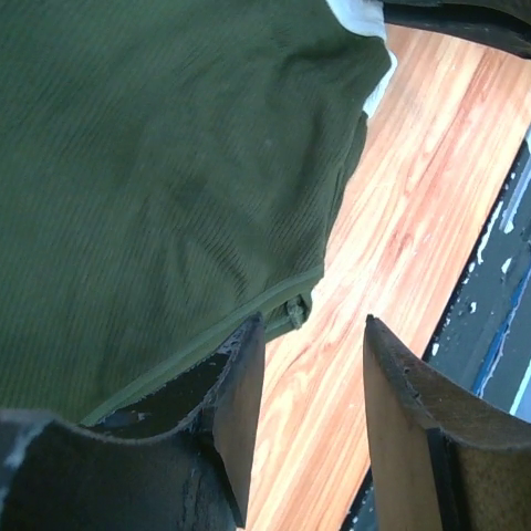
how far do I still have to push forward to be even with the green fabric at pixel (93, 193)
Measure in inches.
1.4 inches

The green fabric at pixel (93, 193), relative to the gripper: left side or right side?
left

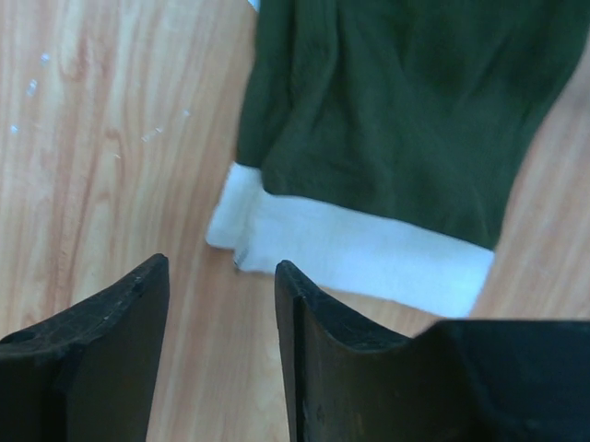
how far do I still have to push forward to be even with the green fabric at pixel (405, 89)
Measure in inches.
2.6 inches

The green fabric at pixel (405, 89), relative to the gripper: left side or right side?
right

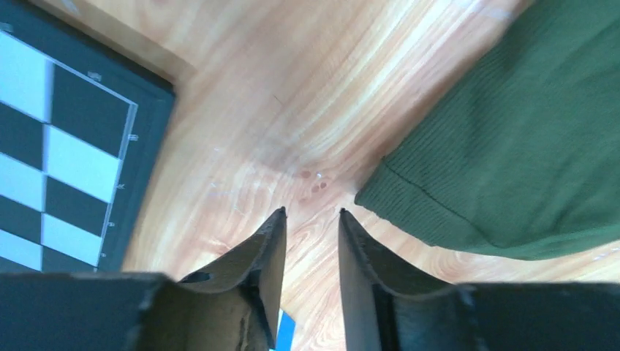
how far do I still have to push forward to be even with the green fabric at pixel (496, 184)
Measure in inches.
0.5 inches

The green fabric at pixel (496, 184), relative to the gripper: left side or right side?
right

